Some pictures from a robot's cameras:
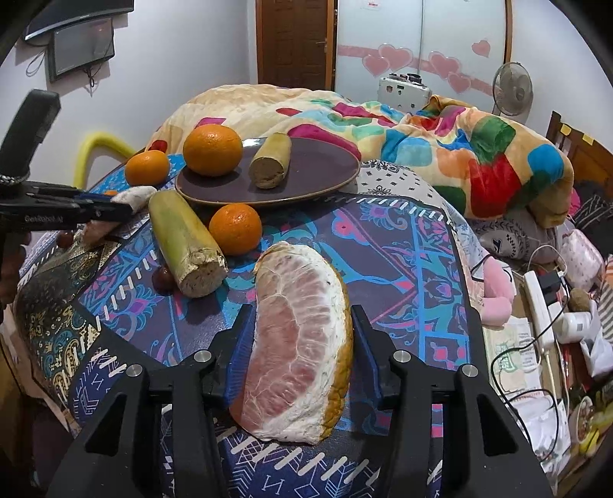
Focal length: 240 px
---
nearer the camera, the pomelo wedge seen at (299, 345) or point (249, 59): the pomelo wedge seen at (299, 345)
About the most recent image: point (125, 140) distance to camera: 102.1 centimeters
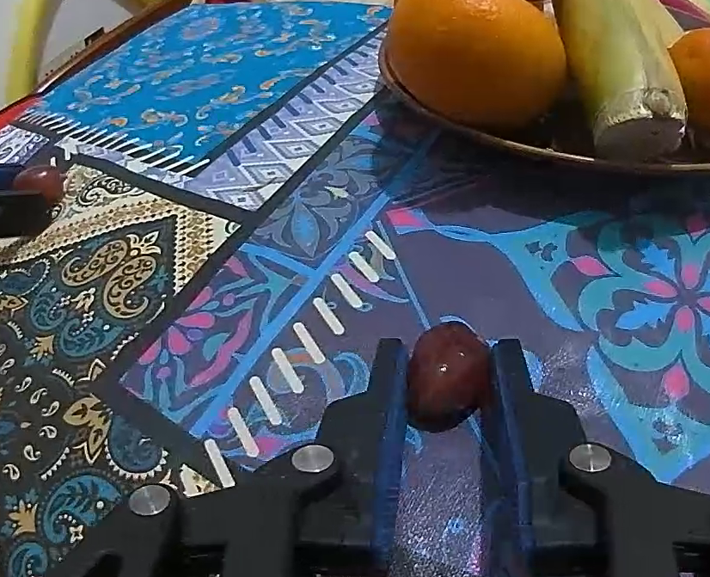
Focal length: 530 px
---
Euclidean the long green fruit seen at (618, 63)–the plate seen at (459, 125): 5.4 centimeters
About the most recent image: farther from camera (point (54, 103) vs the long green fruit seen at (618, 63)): point (54, 103)
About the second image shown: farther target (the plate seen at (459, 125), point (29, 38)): point (29, 38)
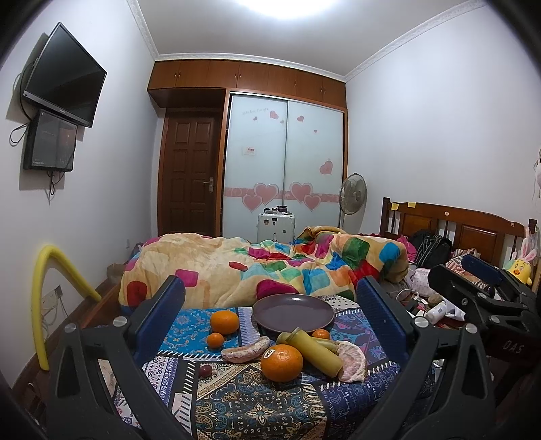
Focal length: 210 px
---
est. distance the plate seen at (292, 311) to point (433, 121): 171.2 centimeters
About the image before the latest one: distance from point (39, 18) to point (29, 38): 5.5 centimeters
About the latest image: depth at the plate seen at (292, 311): 47.6 centimeters
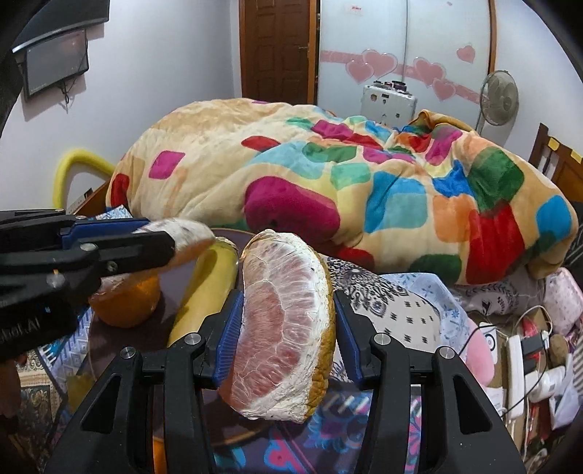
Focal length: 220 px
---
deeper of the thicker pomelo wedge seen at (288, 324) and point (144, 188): point (144, 188)
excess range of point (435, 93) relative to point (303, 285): 108.0 centimeters
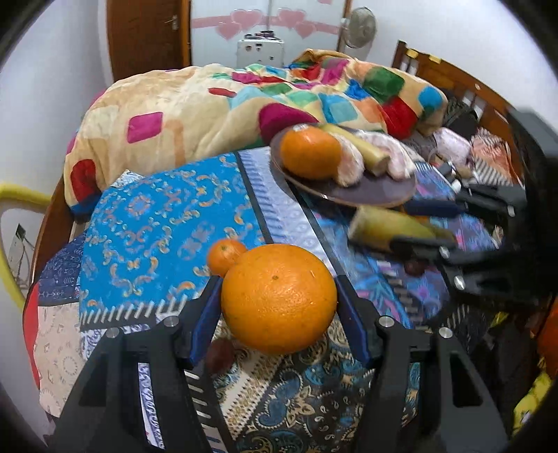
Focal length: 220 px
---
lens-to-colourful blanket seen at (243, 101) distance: 41.5 centimeters
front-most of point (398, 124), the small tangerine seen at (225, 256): the small tangerine seen at (225, 256)
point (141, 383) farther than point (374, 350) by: 3.4 centimeters
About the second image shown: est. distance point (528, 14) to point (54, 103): 28.7 centimeters
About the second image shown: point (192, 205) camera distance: 19.1 centimeters
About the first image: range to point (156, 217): 14.7 centimeters
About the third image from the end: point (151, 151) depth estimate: 244.7 centimeters
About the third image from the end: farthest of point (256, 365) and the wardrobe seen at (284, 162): the wardrobe seen at (284, 162)
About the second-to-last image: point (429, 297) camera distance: 28.6 centimeters
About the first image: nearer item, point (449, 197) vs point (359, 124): point (449, 197)
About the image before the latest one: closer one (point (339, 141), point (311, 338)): point (311, 338)
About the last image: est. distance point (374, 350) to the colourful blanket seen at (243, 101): 48.8 centimeters
